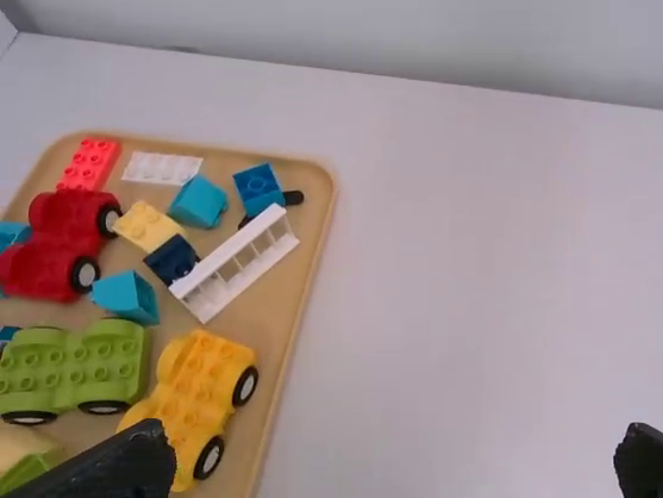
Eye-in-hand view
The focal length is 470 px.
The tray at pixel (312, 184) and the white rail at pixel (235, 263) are 10.4 cm apart.
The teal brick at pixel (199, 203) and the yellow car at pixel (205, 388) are 14.9 cm apart.
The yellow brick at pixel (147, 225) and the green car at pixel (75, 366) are 11.5 cm apart.
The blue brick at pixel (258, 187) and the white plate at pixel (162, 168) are 9.7 cm apart.
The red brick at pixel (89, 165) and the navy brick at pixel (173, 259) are 15.4 cm apart.
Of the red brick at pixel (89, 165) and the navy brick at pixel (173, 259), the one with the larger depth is the red brick.
